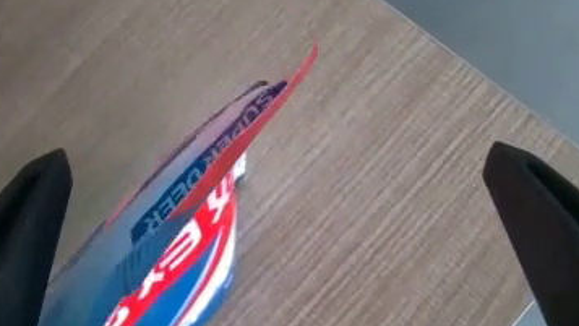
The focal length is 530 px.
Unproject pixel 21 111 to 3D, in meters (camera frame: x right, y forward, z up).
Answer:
(-0.149, 0.283, 0.029)

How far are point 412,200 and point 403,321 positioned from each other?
60 millimetres

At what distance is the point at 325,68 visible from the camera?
0.293 m

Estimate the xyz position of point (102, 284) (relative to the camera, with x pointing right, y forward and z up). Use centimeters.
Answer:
(-4.1, 11.3, -2.7)

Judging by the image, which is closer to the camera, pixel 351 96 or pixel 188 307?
pixel 188 307

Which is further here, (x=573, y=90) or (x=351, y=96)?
(x=573, y=90)

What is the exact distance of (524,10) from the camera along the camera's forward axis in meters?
1.210

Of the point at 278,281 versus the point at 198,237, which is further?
the point at 278,281

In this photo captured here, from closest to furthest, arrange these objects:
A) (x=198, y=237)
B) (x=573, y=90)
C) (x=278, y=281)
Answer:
(x=198, y=237)
(x=278, y=281)
(x=573, y=90)

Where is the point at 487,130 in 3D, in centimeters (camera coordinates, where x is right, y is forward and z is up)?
(10.0, 28.5, 1.6)

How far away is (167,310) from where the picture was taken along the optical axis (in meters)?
0.196

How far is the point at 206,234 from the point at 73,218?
122 millimetres

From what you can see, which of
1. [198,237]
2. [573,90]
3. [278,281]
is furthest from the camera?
[573,90]

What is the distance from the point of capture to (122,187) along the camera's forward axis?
0.275 meters

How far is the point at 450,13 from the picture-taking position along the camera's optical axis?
120.8cm

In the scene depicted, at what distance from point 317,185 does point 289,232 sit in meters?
0.028

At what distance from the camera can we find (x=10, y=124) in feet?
0.921

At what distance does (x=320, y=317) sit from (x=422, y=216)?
0.071 meters

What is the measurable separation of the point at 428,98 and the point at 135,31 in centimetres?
16.4

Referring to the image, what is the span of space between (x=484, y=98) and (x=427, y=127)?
34 mm

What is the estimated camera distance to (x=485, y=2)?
47.80 inches

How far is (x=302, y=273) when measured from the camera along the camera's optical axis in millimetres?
265

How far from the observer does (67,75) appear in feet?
0.949
